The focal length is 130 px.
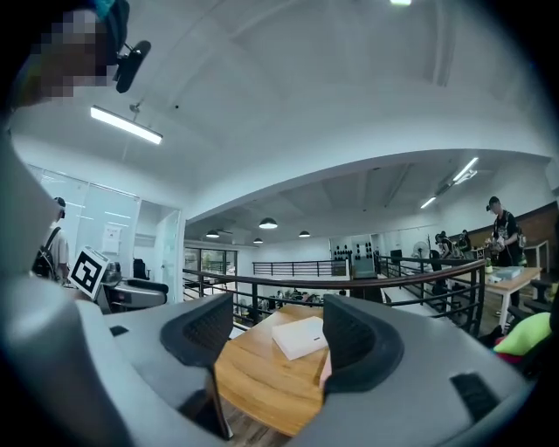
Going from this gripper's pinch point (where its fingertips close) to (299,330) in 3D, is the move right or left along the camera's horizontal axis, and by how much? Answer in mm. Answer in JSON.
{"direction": "right", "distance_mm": 122}

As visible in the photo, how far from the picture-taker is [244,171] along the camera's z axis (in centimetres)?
196.3

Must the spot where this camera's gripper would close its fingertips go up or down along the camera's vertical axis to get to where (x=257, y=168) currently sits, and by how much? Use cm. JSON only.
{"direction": "up", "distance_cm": 94.9}

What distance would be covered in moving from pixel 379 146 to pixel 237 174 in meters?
2.02

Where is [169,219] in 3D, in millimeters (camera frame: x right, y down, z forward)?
(-2805, -234, 2836)

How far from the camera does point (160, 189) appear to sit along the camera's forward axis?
2.21 metres

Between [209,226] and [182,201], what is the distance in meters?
3.44

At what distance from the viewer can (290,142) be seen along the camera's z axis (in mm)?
1611

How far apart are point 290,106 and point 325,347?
2.92 m

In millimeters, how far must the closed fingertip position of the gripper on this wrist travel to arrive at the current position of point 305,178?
1553

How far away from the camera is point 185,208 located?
8.833 ft

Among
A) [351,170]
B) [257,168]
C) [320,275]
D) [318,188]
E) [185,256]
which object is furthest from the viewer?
[320,275]

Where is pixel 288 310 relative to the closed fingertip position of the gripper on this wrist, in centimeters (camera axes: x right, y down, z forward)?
(9.6, 67.8, 96.1)

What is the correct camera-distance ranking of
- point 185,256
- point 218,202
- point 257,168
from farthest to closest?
point 185,256
point 218,202
point 257,168

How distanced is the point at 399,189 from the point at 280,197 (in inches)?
172.70

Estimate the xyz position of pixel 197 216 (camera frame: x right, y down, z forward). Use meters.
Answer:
(-1.752, -0.253, 2.595)

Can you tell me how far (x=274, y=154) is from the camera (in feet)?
5.61

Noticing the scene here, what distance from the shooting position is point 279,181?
1570 millimetres

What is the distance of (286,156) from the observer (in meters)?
1.60

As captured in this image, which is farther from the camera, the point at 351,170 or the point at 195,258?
the point at 195,258

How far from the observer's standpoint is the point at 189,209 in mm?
2752

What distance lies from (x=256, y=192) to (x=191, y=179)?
7.475 ft

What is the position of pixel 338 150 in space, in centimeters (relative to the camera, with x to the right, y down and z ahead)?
(65.6, -85.7, 125.1)

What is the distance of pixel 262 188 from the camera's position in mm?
1694

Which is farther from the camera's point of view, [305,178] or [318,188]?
[318,188]

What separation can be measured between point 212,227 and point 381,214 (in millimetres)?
8144
